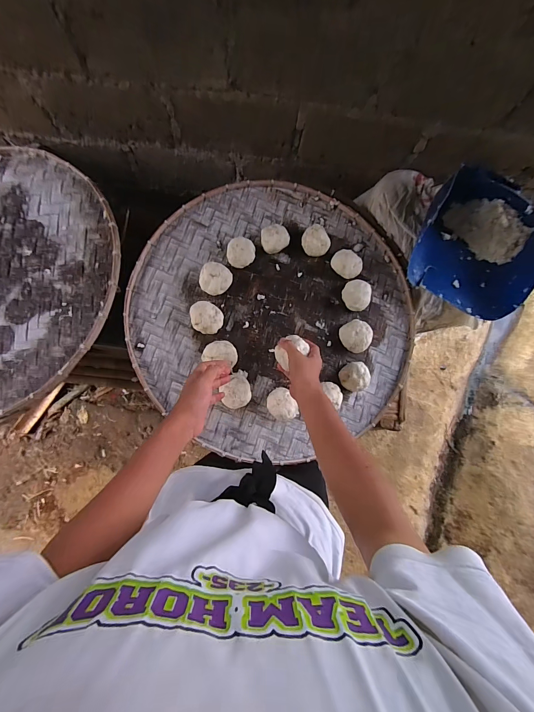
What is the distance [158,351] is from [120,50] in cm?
61.4

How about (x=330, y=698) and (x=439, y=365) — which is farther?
(x=439, y=365)

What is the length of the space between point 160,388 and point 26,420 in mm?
929

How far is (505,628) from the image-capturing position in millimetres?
238

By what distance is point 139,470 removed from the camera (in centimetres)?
41.9

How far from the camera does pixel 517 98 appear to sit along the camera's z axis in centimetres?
64.6

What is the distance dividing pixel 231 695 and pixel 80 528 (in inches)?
11.26

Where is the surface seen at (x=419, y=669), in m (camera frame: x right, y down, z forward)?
(0.095, 0.195, 0.191)

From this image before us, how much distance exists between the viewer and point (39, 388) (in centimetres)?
67.2

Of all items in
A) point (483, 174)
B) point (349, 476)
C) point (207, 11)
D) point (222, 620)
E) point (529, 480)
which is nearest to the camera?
point (222, 620)

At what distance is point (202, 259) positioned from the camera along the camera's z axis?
78.4 cm

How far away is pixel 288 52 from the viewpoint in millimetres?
614

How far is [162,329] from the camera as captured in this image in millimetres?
740

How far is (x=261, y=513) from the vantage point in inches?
15.95

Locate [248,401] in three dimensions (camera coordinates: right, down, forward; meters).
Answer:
(-0.043, 0.107, 0.716)

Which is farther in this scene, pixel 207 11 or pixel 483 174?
pixel 483 174

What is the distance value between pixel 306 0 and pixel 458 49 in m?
0.295

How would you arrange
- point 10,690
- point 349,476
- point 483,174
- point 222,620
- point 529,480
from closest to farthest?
point 10,690 → point 222,620 → point 349,476 → point 483,174 → point 529,480

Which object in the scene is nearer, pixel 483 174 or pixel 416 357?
pixel 483 174

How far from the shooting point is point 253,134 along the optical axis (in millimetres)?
812

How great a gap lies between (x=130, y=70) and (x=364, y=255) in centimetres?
67.0

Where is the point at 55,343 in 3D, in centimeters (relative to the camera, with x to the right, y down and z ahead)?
(-48.2, -2.8, 70.1)

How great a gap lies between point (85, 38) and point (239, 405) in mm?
794
